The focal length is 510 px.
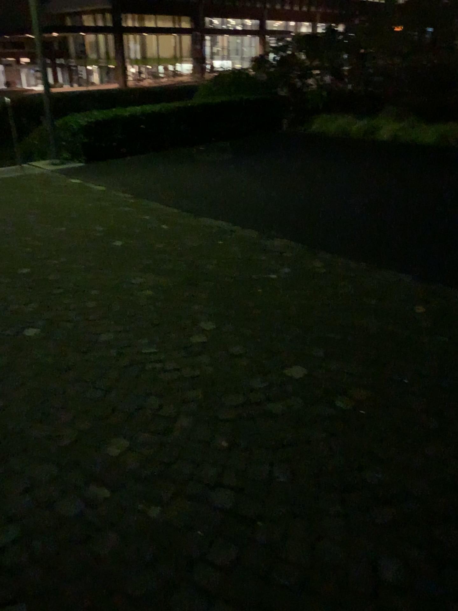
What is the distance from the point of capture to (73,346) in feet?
8.98

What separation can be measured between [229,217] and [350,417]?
10.2 feet

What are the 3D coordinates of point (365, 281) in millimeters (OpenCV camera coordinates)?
(931, -117, 3457)

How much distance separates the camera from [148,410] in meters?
2.23

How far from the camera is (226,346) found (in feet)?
8.87

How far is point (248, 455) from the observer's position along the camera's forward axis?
196cm

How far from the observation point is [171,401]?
7.50 ft

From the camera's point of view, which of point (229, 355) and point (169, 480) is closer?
point (169, 480)

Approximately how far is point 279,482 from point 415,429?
0.63m

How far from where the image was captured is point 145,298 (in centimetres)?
327

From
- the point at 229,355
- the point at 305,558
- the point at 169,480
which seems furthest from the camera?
the point at 229,355

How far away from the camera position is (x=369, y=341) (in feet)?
8.94

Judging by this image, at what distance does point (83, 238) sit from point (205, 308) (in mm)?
1832

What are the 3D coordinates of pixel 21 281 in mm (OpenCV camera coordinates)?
(-1460, -121, 3596)

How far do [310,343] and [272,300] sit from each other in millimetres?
567

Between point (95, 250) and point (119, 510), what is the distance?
2753 millimetres

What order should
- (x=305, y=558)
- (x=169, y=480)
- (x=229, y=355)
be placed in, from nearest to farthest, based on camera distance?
(x=305, y=558)
(x=169, y=480)
(x=229, y=355)

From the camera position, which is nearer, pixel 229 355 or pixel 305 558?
pixel 305 558

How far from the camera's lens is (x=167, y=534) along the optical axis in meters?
1.65

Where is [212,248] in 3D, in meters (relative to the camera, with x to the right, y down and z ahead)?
(-0.13, -0.41, 4.14)

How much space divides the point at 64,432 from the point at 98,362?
525 mm

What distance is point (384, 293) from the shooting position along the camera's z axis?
328 centimetres
